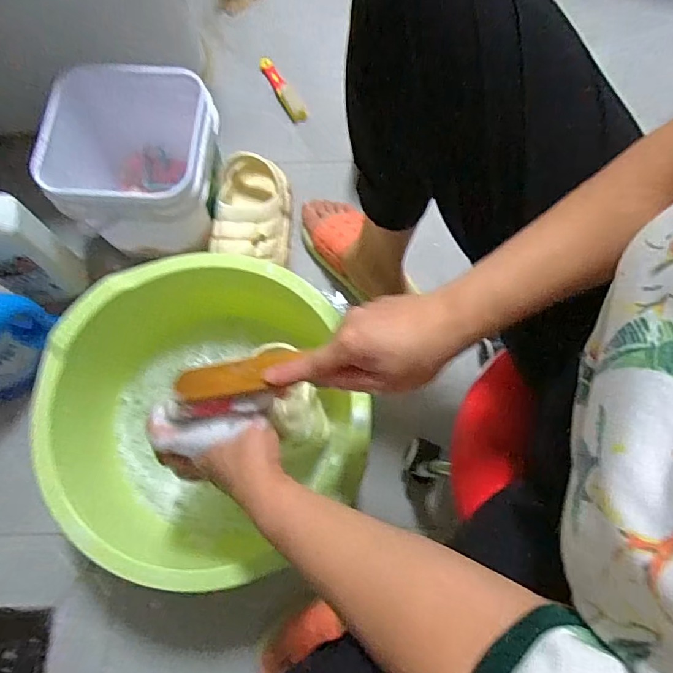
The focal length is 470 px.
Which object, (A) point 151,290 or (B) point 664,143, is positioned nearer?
(B) point 664,143

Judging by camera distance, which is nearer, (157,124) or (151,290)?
(151,290)

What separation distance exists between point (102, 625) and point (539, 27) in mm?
816

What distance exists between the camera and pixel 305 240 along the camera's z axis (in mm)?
774

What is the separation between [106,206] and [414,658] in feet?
1.928

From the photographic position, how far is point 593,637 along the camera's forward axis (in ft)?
0.670

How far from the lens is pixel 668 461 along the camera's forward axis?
0.628 ft

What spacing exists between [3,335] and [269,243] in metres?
0.374

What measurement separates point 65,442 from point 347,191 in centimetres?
56.8

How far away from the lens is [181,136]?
2.353 feet

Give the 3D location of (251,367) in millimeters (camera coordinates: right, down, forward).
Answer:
(-74, 27, 408)

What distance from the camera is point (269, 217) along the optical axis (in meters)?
0.705

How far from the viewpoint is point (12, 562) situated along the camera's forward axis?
640mm

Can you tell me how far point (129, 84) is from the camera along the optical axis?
64.0 centimetres

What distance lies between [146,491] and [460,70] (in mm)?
602

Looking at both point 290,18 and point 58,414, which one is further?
point 290,18

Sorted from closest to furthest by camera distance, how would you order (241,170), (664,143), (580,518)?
(580,518), (664,143), (241,170)

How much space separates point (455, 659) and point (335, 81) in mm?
905

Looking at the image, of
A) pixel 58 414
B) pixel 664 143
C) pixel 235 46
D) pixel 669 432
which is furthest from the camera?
pixel 235 46

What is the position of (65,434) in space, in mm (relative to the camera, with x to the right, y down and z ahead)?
(-304, 110, 522)

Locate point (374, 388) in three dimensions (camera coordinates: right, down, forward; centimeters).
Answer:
(3.0, 4.0, 36.0)

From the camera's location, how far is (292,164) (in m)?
0.820

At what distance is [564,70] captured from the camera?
363mm
